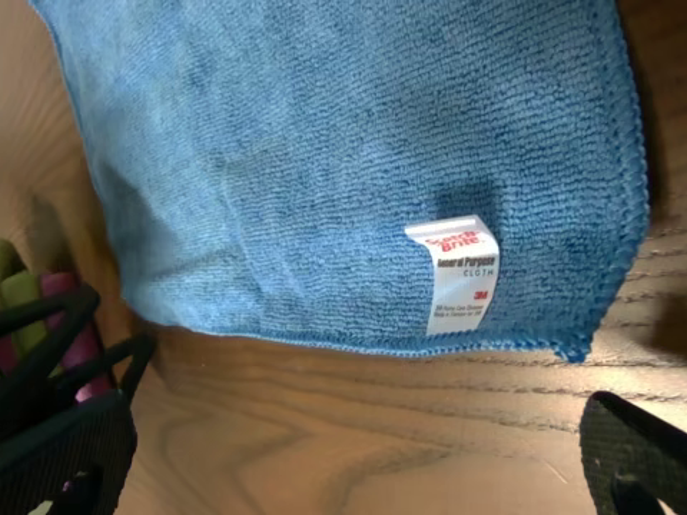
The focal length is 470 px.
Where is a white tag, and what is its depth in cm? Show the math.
Position in the image: (458, 241)
Endpoints: (448, 219), (467, 329)
Size in the image = √((467 − 448)² + (329 − 219)²) = 112 px
Actual size ≈ 3.0 cm
Depth = focal length × actual size ÷ size in the image = 470 × 3.0 ÷ 112 = 12.6 cm
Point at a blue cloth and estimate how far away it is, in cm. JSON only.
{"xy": [302, 123], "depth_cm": 15.9}
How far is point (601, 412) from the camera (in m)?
0.09
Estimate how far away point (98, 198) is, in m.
0.32
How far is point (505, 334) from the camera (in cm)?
10.9
